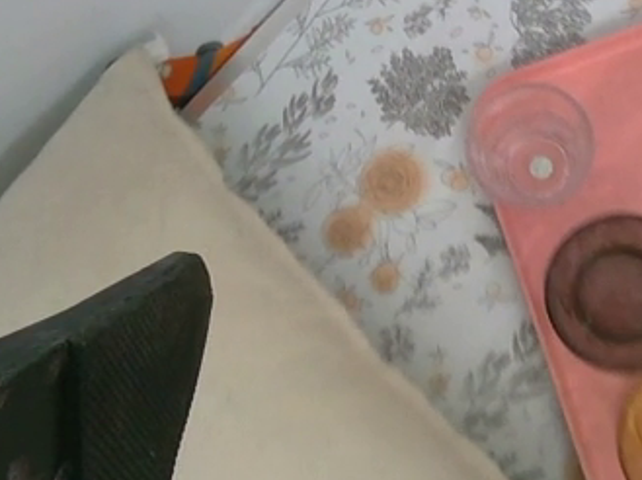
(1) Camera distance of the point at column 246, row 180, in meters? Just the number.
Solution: 0.500
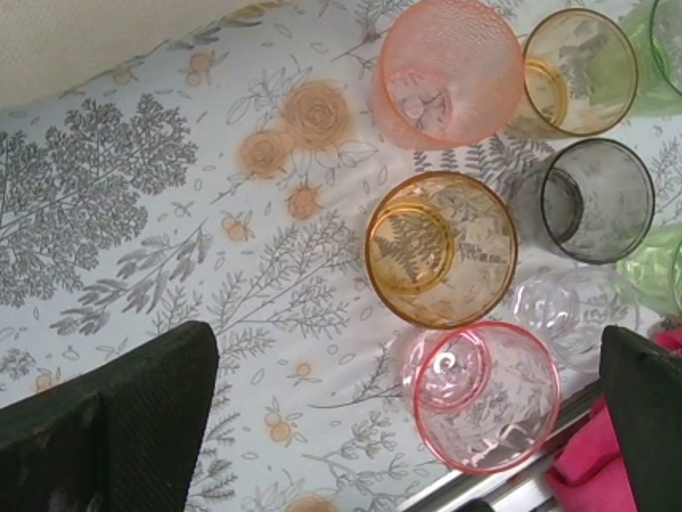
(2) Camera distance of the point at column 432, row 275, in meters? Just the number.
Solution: 0.415
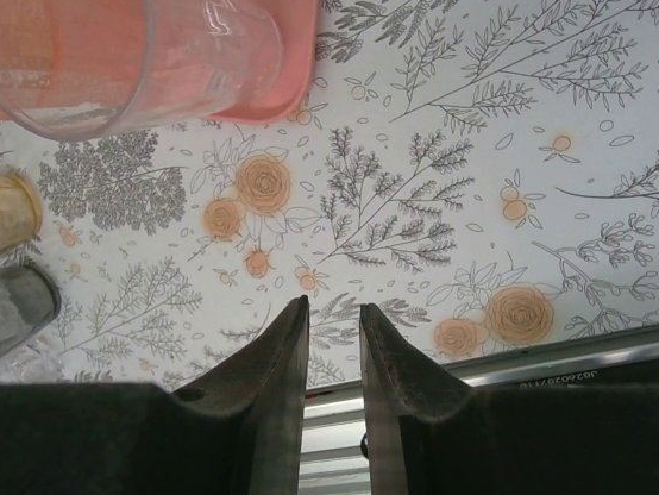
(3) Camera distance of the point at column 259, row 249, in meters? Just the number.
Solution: 0.323
